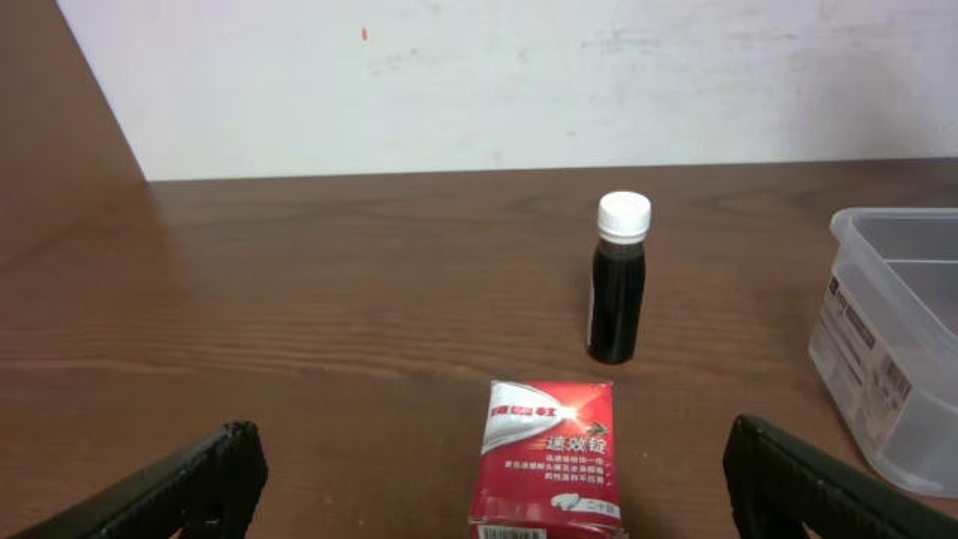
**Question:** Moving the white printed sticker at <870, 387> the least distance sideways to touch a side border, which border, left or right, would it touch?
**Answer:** right

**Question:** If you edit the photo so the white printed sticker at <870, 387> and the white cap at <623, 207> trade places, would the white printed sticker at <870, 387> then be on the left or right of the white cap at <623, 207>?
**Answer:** left

